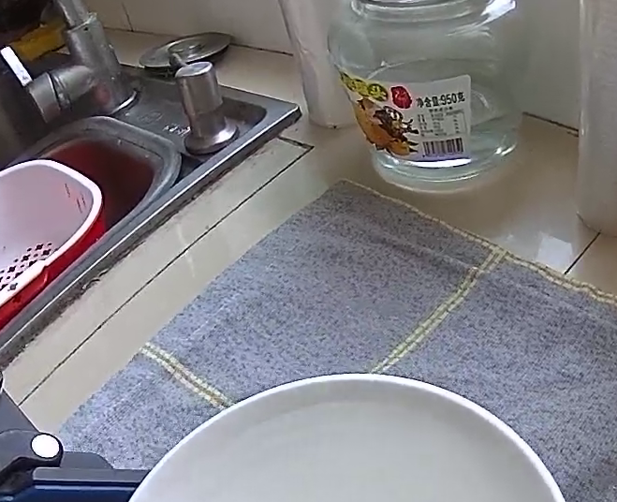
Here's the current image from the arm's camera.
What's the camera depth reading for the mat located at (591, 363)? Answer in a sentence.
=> In camera coordinates, the mat located at (591, 363) has a depth of 296mm.
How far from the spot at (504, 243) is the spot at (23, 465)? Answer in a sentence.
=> The distance from the spot at (23, 465) to the spot at (504, 243) is 285mm.
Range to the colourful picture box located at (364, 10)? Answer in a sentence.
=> This image doesn't seem to have a colourful picture box in it.
